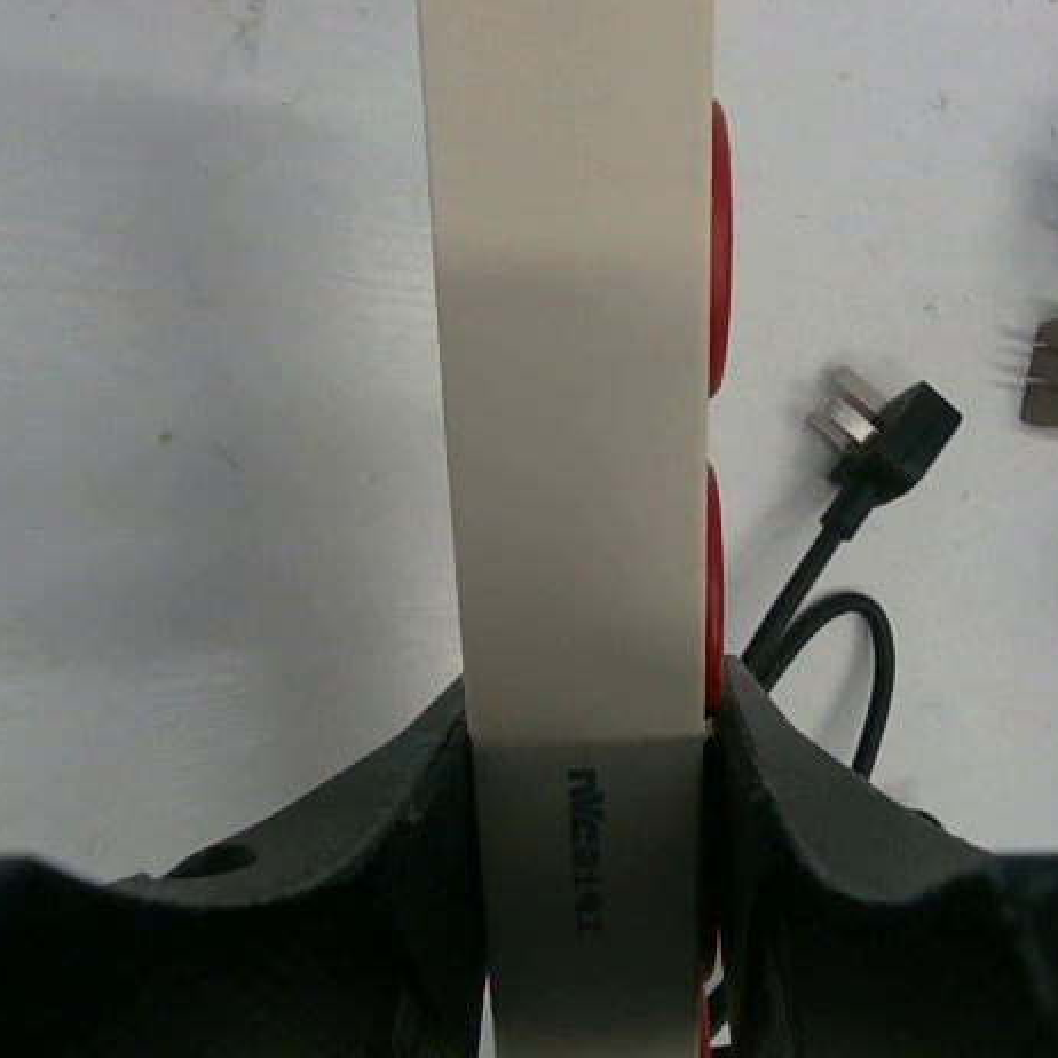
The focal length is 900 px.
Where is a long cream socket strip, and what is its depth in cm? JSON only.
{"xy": [564, 62], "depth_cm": 8.3}
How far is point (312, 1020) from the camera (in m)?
0.055
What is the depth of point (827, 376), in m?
0.287
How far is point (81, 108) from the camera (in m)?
0.178
